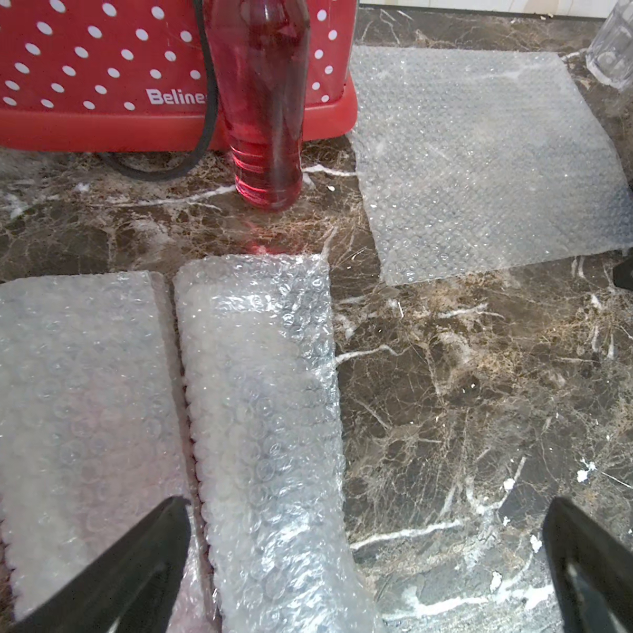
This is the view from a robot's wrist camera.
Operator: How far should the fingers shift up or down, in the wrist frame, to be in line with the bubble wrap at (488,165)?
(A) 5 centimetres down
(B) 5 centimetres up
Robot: B
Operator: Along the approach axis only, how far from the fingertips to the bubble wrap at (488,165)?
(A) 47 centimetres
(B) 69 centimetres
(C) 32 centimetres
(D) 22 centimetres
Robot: C
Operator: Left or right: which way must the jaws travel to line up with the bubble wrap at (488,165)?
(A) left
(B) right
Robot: B
